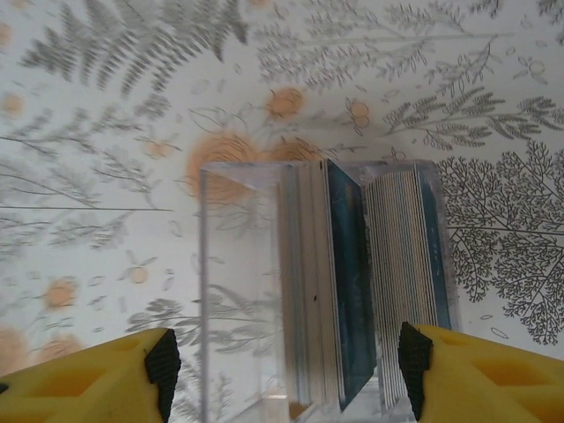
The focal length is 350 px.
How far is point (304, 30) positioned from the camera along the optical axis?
22.0cm

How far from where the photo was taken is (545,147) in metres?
0.192

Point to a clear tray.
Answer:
(238, 291)

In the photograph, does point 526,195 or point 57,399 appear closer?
point 57,399

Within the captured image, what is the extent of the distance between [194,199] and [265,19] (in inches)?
5.01

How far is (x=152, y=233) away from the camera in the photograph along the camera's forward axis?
202 mm

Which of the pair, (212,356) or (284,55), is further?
(284,55)

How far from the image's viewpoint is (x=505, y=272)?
181mm

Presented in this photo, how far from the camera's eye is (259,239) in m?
0.196

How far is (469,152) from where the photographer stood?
195 mm

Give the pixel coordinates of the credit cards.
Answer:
(348, 291)

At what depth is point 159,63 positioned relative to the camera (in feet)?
0.737

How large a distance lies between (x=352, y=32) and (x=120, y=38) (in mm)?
156

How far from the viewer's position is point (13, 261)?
0.206 meters

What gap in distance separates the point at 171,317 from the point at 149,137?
0.361 feet

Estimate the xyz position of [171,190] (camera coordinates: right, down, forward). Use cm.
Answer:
(-6.8, -1.2, 20.6)

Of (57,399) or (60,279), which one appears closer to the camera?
(57,399)

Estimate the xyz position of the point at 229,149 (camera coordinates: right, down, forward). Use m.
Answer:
(-0.033, -0.037, 0.208)

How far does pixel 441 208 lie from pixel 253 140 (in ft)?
0.378
